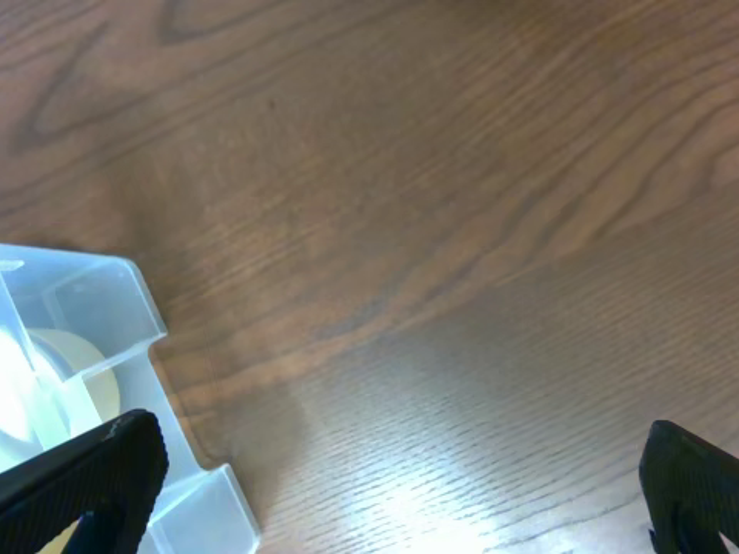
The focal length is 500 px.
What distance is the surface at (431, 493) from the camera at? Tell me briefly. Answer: It's 0.339 meters away.
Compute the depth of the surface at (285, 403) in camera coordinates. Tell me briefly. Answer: The depth is 0.354 meters.
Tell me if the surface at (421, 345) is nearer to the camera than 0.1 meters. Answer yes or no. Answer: No
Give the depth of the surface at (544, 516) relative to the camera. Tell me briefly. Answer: That's 0.325 meters.
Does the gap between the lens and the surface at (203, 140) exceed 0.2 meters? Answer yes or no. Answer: Yes
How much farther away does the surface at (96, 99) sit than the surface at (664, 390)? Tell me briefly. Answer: Approximately 0.059 meters.
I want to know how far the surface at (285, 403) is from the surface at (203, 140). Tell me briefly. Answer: Estimated: 0.192 meters.
